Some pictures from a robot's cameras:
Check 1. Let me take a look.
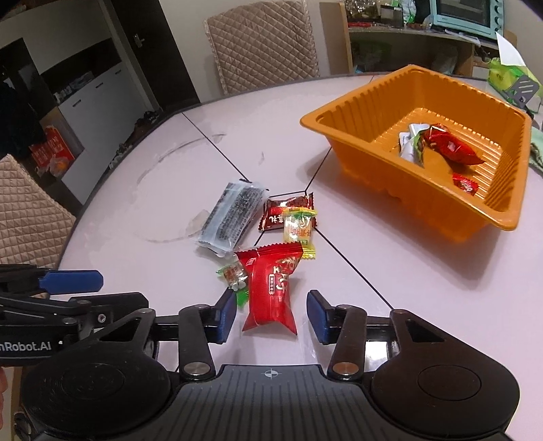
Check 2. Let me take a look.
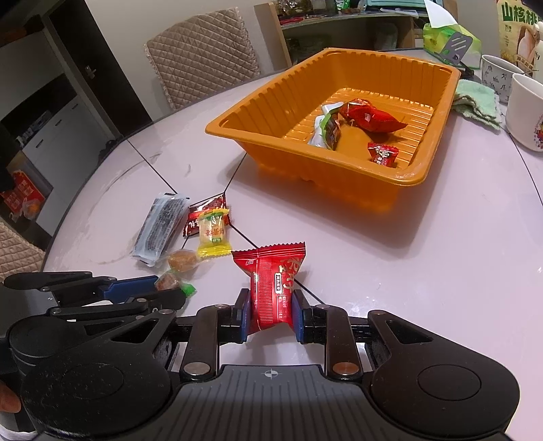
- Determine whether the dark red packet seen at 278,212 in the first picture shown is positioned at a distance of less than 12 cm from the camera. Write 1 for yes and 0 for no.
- 0
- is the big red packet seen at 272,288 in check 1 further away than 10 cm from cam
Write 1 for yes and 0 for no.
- 1
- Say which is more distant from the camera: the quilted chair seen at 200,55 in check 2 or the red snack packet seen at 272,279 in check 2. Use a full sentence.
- In terms of distance to the camera, between the quilted chair seen at 200,55 in check 2 and the red snack packet seen at 272,279 in check 2 the larger belongs to the quilted chair.
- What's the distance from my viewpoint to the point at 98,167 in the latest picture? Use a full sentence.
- From where the picture was taken, the point at 98,167 in the latest picture is about 47.4 cm away.
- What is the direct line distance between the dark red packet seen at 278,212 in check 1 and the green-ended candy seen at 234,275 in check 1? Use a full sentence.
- The direct distance between the dark red packet seen at 278,212 in check 1 and the green-ended candy seen at 234,275 in check 1 works out to 7.3 cm.
